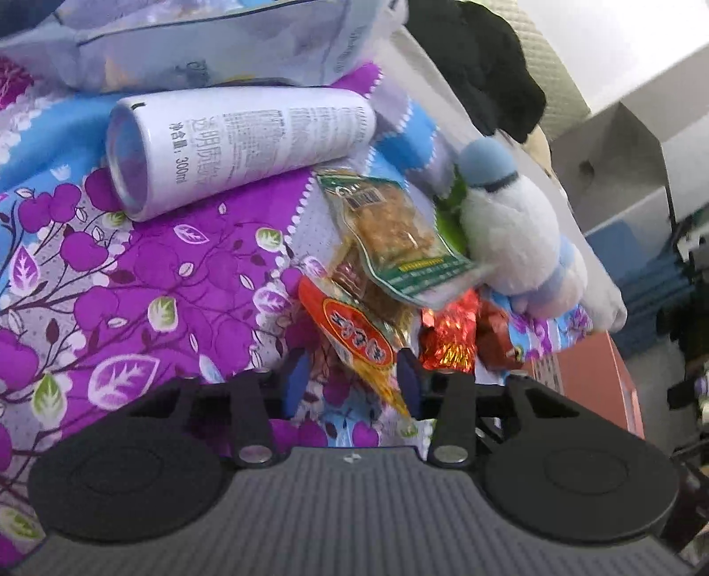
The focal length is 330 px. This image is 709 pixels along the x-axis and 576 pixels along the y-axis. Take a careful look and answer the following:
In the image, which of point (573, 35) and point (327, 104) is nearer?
point (327, 104)

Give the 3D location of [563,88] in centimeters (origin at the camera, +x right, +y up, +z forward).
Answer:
(115.9, 105.4, 134.1)

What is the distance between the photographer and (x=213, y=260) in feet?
0.499

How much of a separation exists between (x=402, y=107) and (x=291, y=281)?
21.8cm

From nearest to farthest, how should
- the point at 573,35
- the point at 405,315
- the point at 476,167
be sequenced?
the point at 405,315
the point at 476,167
the point at 573,35

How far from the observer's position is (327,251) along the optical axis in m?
0.208

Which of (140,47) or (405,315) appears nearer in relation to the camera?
(140,47)

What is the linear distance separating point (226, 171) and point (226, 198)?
35 mm

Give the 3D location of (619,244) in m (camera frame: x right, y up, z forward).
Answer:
(1.521, 0.197, 1.453)

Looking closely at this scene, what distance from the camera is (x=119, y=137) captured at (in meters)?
0.109

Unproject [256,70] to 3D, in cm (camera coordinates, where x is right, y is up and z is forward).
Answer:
(-5.2, 11.0, 14.5)

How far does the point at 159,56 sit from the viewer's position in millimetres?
106

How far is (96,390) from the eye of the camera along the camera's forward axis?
0.082 metres

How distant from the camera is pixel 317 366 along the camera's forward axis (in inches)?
6.69

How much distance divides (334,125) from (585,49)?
2.006 m

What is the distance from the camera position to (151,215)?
0.126m

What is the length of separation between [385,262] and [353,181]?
0.077m

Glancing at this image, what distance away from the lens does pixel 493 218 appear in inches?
12.09

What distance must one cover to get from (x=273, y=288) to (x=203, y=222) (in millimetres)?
51

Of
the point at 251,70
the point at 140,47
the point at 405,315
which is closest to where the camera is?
the point at 140,47

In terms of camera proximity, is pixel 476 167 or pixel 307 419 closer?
pixel 307 419

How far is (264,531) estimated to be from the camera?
0.129 ft

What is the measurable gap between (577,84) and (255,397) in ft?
7.127
